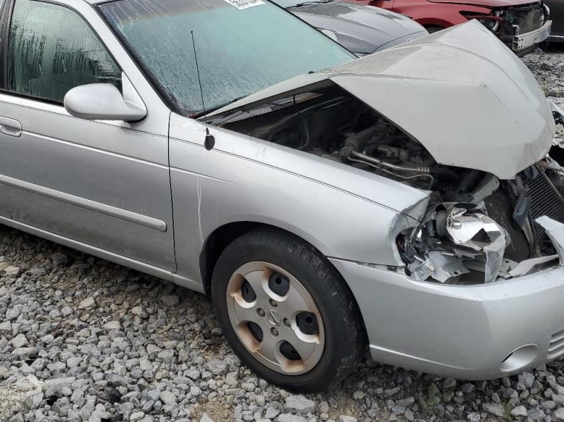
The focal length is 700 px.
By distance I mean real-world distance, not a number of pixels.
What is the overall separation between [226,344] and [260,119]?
43.7 inches

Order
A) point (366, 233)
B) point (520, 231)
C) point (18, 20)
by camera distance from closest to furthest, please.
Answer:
point (366, 233) → point (520, 231) → point (18, 20)

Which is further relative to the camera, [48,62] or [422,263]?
[48,62]

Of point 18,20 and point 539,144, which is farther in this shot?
point 18,20

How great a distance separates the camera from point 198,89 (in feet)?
10.8

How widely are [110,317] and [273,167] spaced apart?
1434 mm

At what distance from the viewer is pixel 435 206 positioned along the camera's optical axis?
2.82 m

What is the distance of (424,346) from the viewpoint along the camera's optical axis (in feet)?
8.66

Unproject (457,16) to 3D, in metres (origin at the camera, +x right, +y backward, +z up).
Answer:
(2.04, -8.17, 2.27)

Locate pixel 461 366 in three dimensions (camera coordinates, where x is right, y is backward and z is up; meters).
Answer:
(0.65, -2.62, -0.57)

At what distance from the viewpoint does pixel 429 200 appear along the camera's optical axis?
2830 millimetres

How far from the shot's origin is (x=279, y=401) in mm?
3018

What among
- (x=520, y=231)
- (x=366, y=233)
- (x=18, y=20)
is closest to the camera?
(x=366, y=233)

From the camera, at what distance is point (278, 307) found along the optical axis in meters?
2.90

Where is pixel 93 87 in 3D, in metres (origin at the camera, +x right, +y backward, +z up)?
(-0.84, -3.05, 0.55)

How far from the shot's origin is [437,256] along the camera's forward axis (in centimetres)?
270

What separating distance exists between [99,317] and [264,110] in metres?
1.43

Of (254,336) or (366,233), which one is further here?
(254,336)

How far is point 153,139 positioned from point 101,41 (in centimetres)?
63

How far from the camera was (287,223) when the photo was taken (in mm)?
2736

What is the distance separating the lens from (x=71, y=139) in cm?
336

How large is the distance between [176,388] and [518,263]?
5.05ft

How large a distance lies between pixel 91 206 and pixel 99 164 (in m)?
0.25
